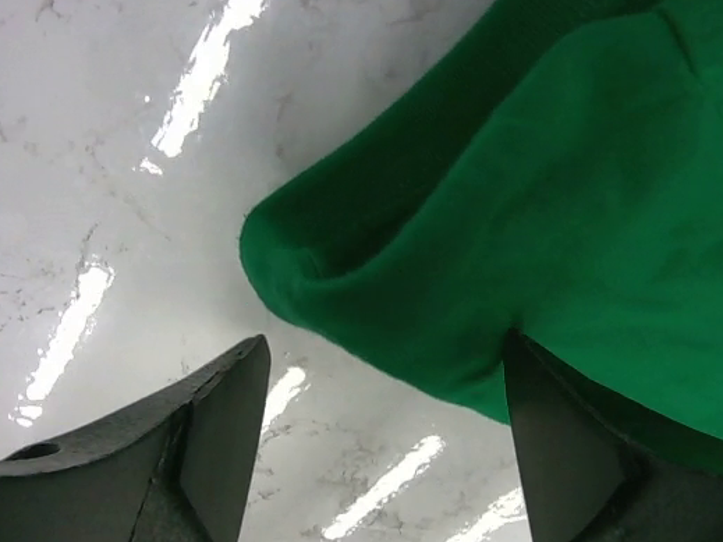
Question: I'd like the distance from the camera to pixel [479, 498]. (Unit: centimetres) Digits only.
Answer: 19.7

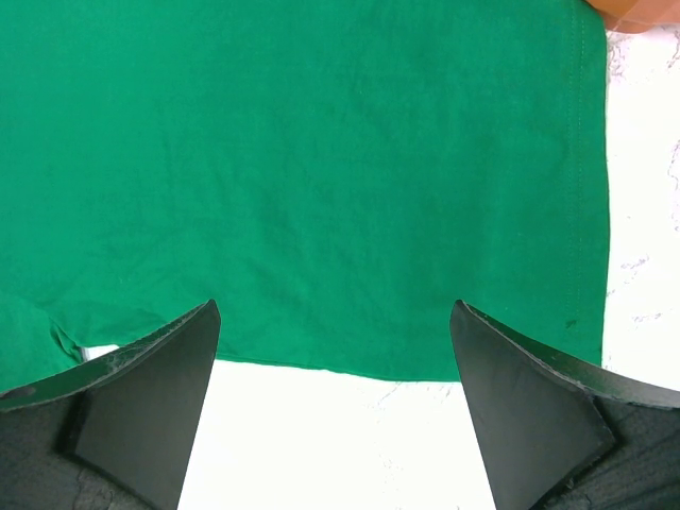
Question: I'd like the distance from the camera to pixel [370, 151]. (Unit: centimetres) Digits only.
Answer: 28.0

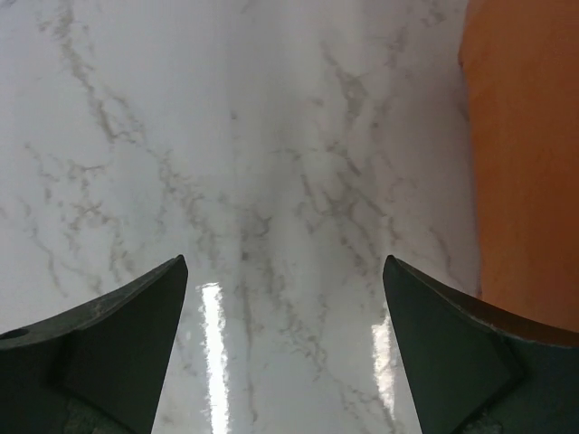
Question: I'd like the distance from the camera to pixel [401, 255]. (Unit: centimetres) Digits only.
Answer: 20.1

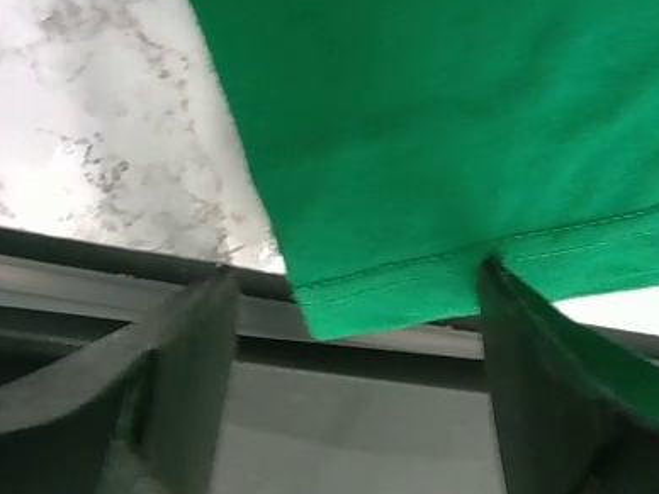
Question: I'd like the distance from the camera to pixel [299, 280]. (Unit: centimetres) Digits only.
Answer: 14.3

